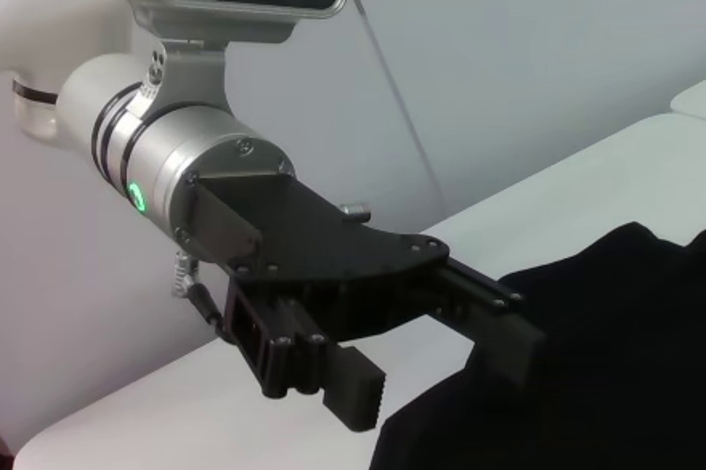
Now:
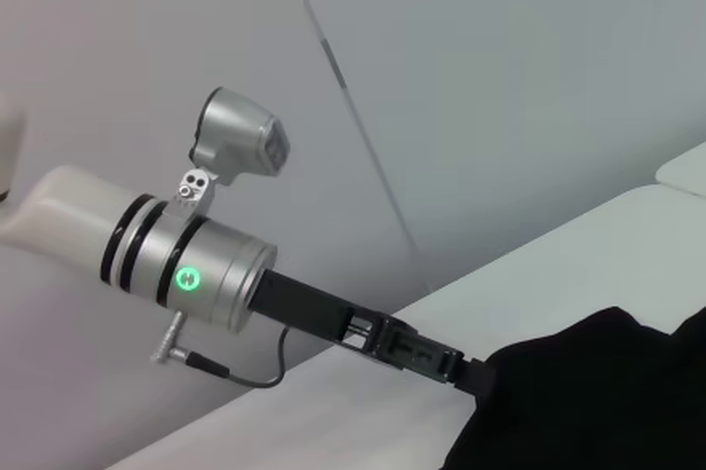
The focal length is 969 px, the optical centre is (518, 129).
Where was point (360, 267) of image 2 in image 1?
[381, 193]
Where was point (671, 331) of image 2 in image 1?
[686, 243]
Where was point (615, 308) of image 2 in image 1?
[634, 223]
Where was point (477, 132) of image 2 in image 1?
[495, 62]
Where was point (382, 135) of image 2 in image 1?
[403, 64]
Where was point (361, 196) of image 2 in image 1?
[383, 124]
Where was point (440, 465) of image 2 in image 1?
[464, 368]
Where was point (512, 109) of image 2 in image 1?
[530, 40]
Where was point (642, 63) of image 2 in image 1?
out of view
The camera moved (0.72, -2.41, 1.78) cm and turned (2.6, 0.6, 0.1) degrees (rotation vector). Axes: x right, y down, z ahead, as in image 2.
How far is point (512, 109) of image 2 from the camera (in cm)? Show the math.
Match in image 1: (530, 40)
Lens distortion: small
Corrected for the turn = (530, 40) rotated by (-2.6, -0.6, -0.1) degrees = (520, 84)
Shift in y = 84 - 109 = -25 px
Pixels from centre = 84 - 129 = -45 px
Depth = (focal length * move down - pixels from centre * move ahead) / shift = (969 * (-2.41) - (-45) * 1.78) / (-25) = (-2335.29 - (-80.1)) / (-25) = -2255.19 / (-25) = 90.2 cm
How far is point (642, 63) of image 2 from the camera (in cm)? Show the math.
Match in image 1: out of view, so can't triangulate
Depth ≈ 94.7 cm
